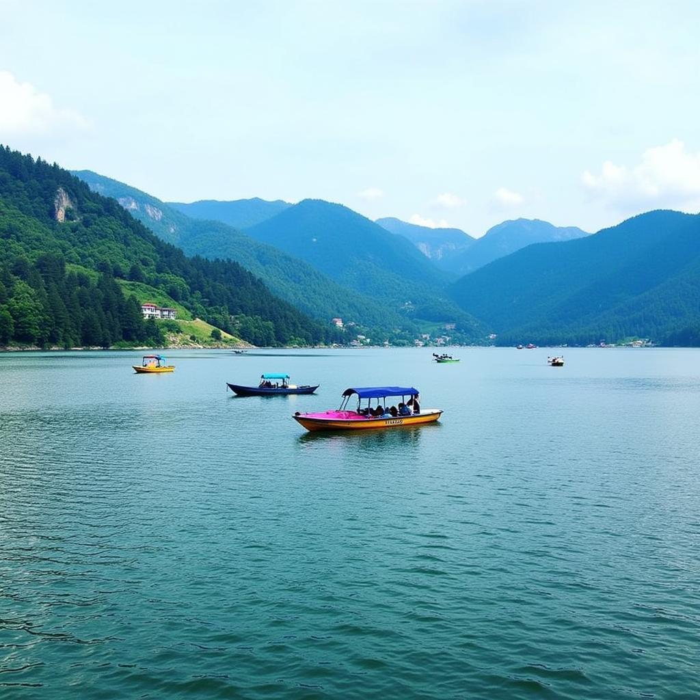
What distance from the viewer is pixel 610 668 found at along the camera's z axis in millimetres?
21094

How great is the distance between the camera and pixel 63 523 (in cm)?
3628

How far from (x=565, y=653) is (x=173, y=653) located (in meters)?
13.5

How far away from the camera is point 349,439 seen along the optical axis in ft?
230

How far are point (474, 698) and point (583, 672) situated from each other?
13.5ft

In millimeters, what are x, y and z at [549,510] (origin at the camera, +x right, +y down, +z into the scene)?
(12414, 10029, 39781)

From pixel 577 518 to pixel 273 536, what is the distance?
1814 cm

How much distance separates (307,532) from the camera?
35.2 meters

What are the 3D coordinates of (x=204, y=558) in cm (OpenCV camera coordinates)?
(-701, 1005, 3083)

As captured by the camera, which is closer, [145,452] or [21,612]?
[21,612]

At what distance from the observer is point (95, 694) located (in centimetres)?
1947

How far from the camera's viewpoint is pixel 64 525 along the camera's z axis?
35.9m

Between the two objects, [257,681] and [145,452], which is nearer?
[257,681]

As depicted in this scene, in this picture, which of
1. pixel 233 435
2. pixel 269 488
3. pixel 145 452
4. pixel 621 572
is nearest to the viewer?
pixel 621 572

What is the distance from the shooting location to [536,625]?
24062 millimetres

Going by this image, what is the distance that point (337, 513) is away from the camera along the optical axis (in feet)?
129

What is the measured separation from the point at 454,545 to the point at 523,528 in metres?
5.21

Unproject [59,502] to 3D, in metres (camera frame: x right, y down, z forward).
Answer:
(-18.45, 9.69, 40.50)

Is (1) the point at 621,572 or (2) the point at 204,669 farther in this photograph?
(1) the point at 621,572

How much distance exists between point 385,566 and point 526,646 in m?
8.80

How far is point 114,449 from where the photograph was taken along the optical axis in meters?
60.4

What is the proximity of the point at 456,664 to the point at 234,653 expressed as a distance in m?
7.53

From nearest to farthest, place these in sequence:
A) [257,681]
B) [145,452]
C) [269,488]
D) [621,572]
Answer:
1. [257,681]
2. [621,572]
3. [269,488]
4. [145,452]
